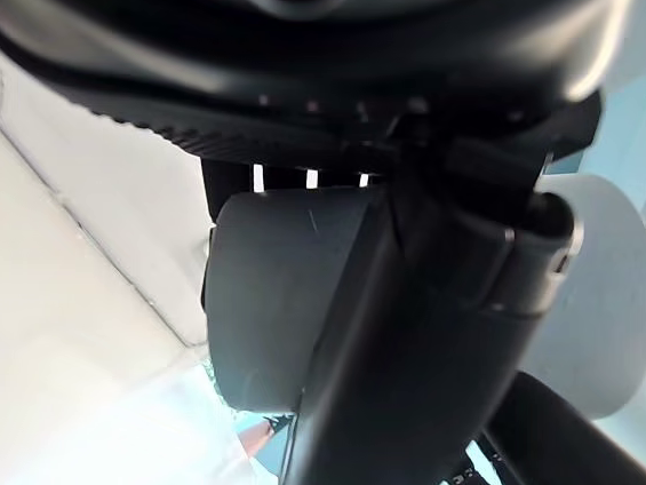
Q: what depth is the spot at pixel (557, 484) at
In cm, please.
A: 6.5 cm
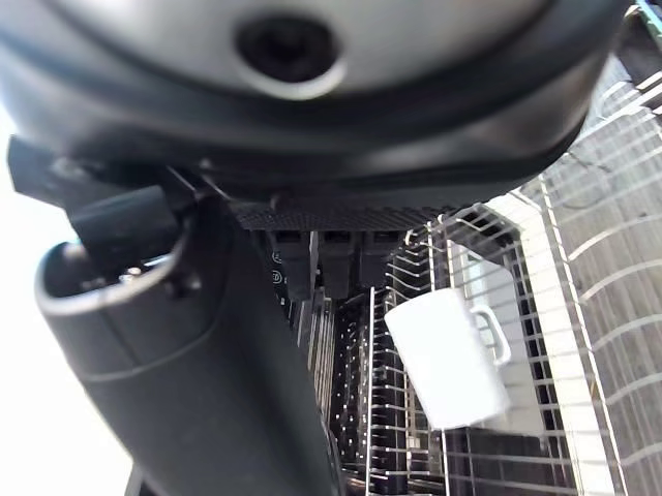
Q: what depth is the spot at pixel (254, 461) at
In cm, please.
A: 6.5 cm
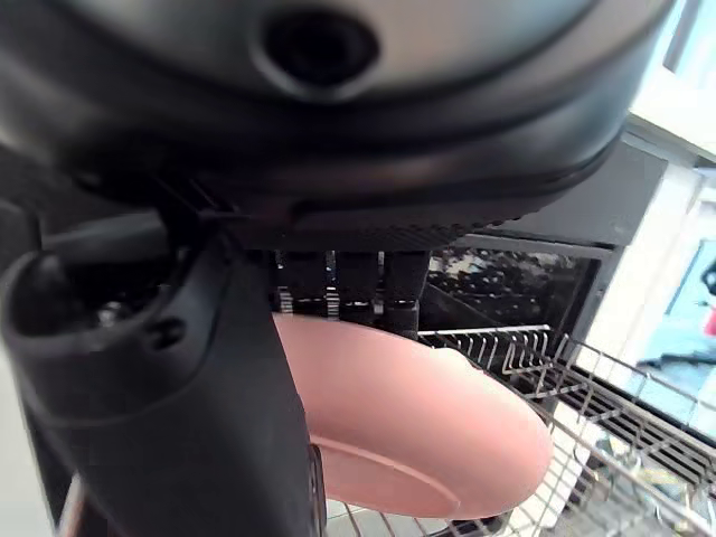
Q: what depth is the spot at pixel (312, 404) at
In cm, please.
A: 9.7 cm
